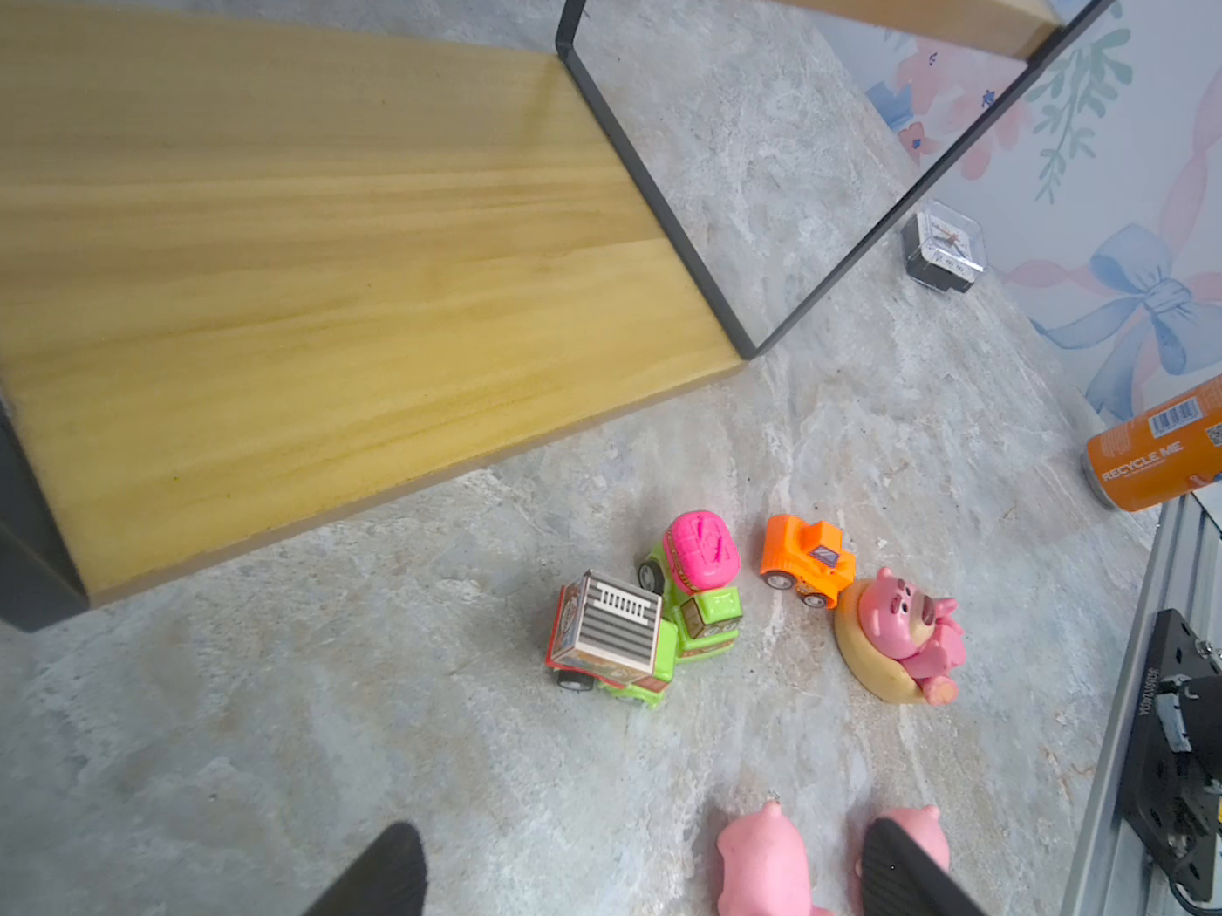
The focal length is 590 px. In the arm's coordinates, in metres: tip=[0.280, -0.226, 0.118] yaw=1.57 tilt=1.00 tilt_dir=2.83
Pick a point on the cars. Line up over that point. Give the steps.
Cars: at (689, 604)
Going straight down, the gripper lands at: (482, 844)
Error right in the image: about 0.064 m
Error up in the image: about 0.074 m
Image right, in the arm's axes = (cos(yaw), sin(yaw)) = (cos(1.57), sin(1.57)) = (0.001, 1.000)
Image up, in the arm's axes = (-sin(yaw), cos(yaw)) = (-1.000, 0.001)
Move = error right * image right + error up * image up = 0.064 * (0.001, 1.000) + 0.074 * (-1.000, 0.001) = (-0.074, 0.064) m
New position = tip + move = (0.280, -0.226) + (-0.074, 0.064) = (0.206, -0.162) m
Length of the move = sqrt((-0.074)^2 + 0.064^2) = 0.098 m
Lined up already (within 0.02 m)? 0.098 >= 0.02, so no
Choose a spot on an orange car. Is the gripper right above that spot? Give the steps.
Orange car: at (807, 560)
Going straight down, the gripper lands at: (482, 844)
Error right in the image: about 0.129 m
Error up in the image: about 0.104 m
Image right, in the arm's axes = (cos(yaw), sin(yaw)) = (cos(1.57), sin(1.57)) = (0.001, 1.000)
Image up, in the arm's axes = (-sin(yaw), cos(yaw)) = (-1.000, 0.001)
Move = error right * image right + error up * image up = 0.129 * (0.001, 1.000) + 0.104 * (-1.000, 0.001) = (-0.104, 0.129) m
New position = tip + move = (0.280, -0.226) + (-0.104, 0.129) = (0.176, -0.097) m
Length of the move = sqrt((-0.104)^2 + 0.129^2) = 0.166 m
Lined up (within 0.02 m)? 0.166 >= 0.02, so no
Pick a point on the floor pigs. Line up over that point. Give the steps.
Floor pigs: at (772, 883)
Going straight down, the gripper lands at: (482, 844)
Error right in the image: about 0.094 m
Error up in the image: about -0.012 m
Image right, in the arm's axes = (cos(yaw), sin(yaw)) = (cos(1.57), sin(1.57)) = (0.001, 1.000)
Image up, in the arm's axes = (-sin(yaw), cos(yaw)) = (-1.000, 0.001)
Move = error right * image right + error up * image up = 0.094 * (0.001, 1.000) + (-0.012) * (-1.000, 0.001) = (0.012, 0.094) m
New position = tip + move = (0.280, -0.226) + (0.012, 0.094) = (0.292, -0.132) m
Length of the move = sqrt(0.012^2 + 0.094^2) = 0.095 m
Lined up already (within 0.02 m)? 0.095 >= 0.02, so no
